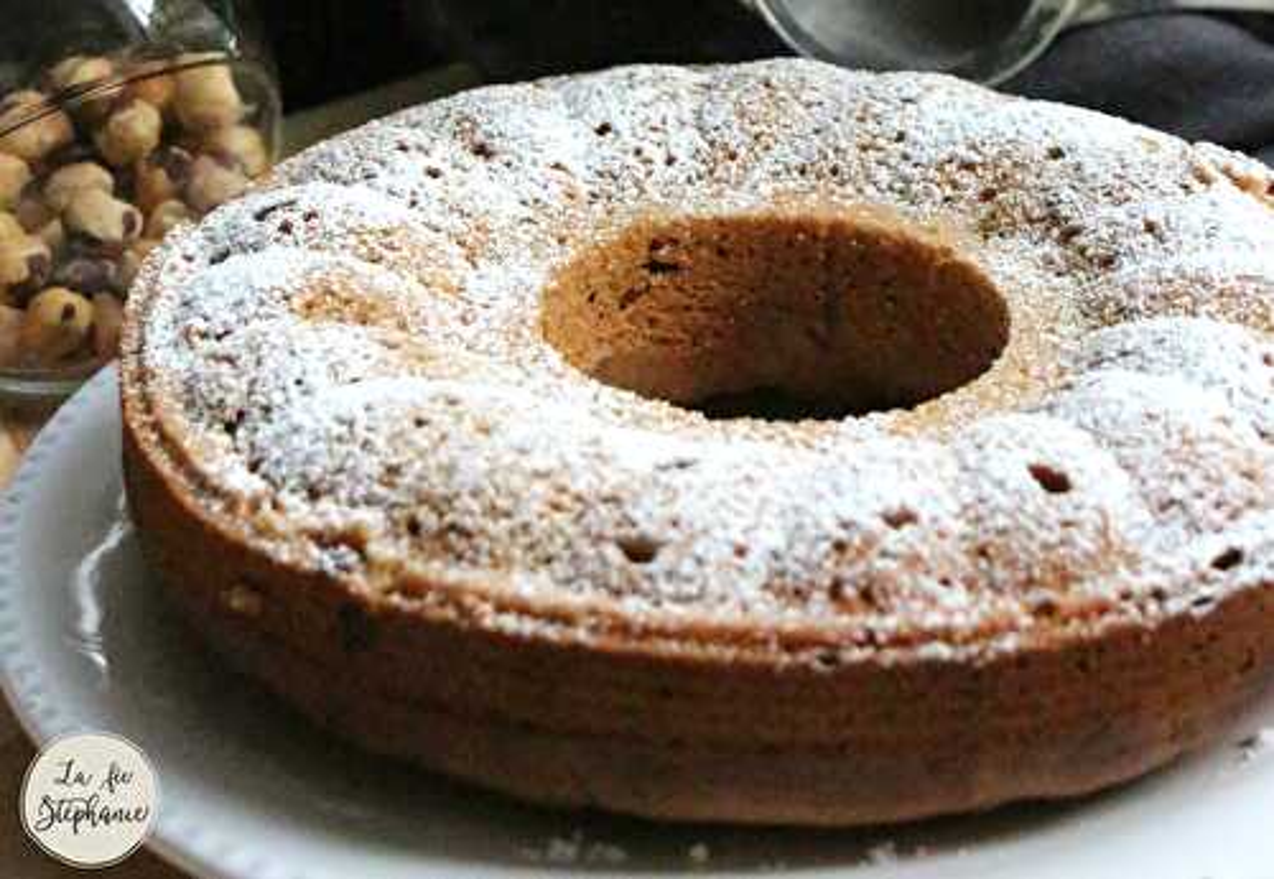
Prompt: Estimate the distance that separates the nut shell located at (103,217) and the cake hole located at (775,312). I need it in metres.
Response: around 0.139m

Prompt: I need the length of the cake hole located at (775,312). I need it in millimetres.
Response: around 84mm

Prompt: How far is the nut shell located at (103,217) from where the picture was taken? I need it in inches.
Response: around 23.0in

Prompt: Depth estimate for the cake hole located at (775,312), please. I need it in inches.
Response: around 21.3in

